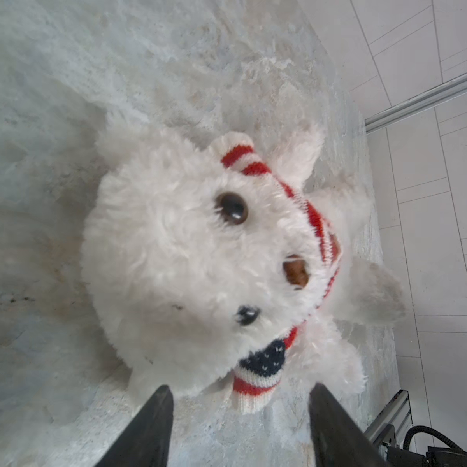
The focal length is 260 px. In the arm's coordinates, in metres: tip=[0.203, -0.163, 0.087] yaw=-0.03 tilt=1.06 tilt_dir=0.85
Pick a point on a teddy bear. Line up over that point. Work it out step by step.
Teddy bear: at (223, 274)
Spot straight below the gripper: (120, 373)
Gap right in the picture: about -0.004 m
Gap up in the picture: about 0.042 m
Picture right, in the arm's axes = (cos(yaw), sin(yaw)) = (cos(-0.03), sin(-0.03)) = (1.000, -0.030)
Picture up, in the arm's axes = (-sin(yaw), cos(yaw)) = (0.030, 1.000)
Move = gap right * picture right + gap up * picture up = -0.004 * (1.000, -0.030) + 0.042 * (0.030, 1.000) = (-0.003, 0.042) m
Goal = tip + move = (0.203, -0.163) + (-0.003, 0.042) = (0.200, -0.121) m
Distance to move = sqrt((-0.003)^2 + 0.042^2) = 0.042 m
Lined up already (within 0.02 m)? 0.042 >= 0.02, so no
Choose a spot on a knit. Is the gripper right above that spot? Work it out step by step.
Knit: at (257, 373)
Spot straight below the gripper: (120, 373)
Gap right in the picture: about 0.069 m
Gap up in the picture: about -0.005 m
Picture right, in the arm's axes = (cos(yaw), sin(yaw)) = (cos(-0.03), sin(-0.03)) = (1.000, -0.030)
Picture up, in the arm's axes = (-sin(yaw), cos(yaw)) = (0.030, 1.000)
Move = gap right * picture right + gap up * picture up = 0.069 * (1.000, -0.030) + (-0.005) * (0.030, 1.000) = (0.069, -0.007) m
Goal = tip + move = (0.203, -0.163) + (0.069, -0.007) = (0.272, -0.170) m
Distance to move = sqrt(0.069^2 + (-0.007)^2) = 0.069 m
Lined up (within 0.02 m)? 0.069 >= 0.02, so no
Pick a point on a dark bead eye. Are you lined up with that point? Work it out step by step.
Dark bead eye: at (231, 203)
Spot straight below the gripper: (120, 373)
Gap right in the picture: about -0.003 m
Gap up in the picture: about 0.071 m
Picture right, in the arm's axes = (cos(yaw), sin(yaw)) = (cos(-0.03), sin(-0.03)) = (1.000, -0.030)
Picture up, in the arm's axes = (-sin(yaw), cos(yaw)) = (0.030, 1.000)
Move = gap right * picture right + gap up * picture up = -0.003 * (1.000, -0.030) + 0.071 * (0.030, 1.000) = (-0.001, 0.071) m
Goal = tip + move = (0.203, -0.163) + (-0.001, 0.071) = (0.202, -0.092) m
Distance to move = sqrt((-0.001)^2 + 0.071^2) = 0.071 m
Lined up (within 0.02 m)? 0.071 >= 0.02, so no
